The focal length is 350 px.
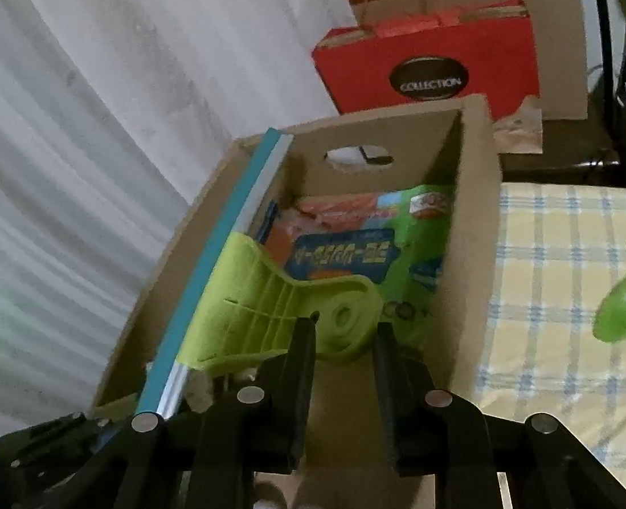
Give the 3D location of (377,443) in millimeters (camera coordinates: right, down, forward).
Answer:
(38, 119, 196)

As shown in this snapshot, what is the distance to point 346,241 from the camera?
0.281m

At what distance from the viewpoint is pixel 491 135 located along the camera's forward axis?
0.205 metres

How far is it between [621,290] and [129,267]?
496 mm

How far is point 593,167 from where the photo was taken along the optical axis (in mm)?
405

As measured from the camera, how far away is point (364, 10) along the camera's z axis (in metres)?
0.461

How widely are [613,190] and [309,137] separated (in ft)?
0.859

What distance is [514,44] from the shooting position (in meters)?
0.334

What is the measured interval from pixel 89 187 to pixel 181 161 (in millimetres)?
118

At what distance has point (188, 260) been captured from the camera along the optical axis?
28.3 centimetres

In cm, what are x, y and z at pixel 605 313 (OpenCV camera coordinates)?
(18.7, 4.1, 16.6)

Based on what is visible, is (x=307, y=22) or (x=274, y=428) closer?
(x=274, y=428)

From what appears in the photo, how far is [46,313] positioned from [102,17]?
13.36 inches

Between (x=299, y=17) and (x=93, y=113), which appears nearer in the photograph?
(x=93, y=113)

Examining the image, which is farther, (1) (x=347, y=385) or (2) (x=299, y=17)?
(2) (x=299, y=17)

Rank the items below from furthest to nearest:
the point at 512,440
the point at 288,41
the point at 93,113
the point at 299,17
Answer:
1. the point at 299,17
2. the point at 288,41
3. the point at 93,113
4. the point at 512,440

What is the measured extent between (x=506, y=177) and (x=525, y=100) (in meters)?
0.134

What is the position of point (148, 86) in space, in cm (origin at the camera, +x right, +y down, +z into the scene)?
(-14.4, -14.1, 25.4)

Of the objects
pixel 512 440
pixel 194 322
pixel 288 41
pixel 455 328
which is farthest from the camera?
pixel 288 41

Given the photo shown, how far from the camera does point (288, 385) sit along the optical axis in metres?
0.088

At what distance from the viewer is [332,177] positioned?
0.316 m

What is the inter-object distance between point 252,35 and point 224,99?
3.17 inches

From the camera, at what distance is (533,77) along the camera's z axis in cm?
36.1
